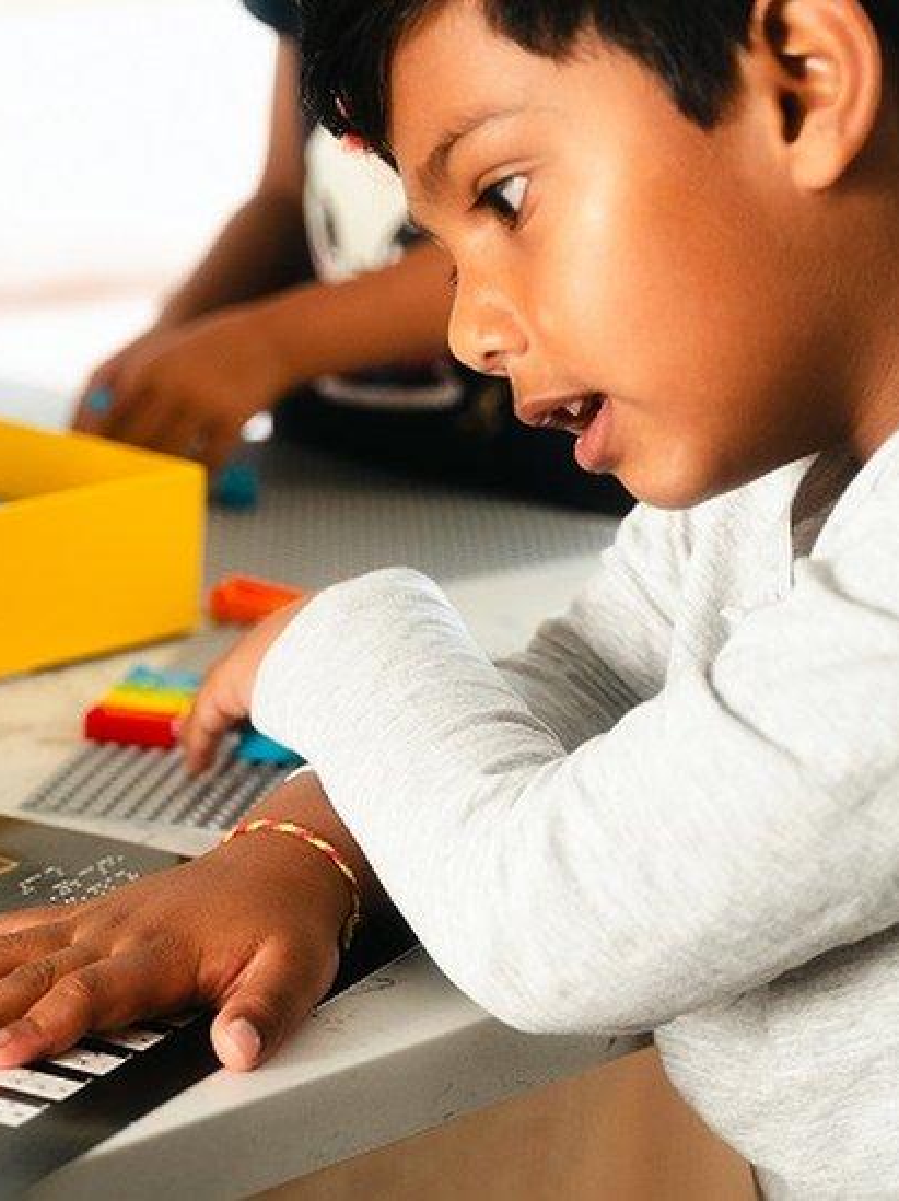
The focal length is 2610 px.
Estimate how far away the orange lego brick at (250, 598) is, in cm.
137.2
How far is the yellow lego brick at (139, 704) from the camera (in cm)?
119.7
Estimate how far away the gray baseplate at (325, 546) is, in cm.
157.3
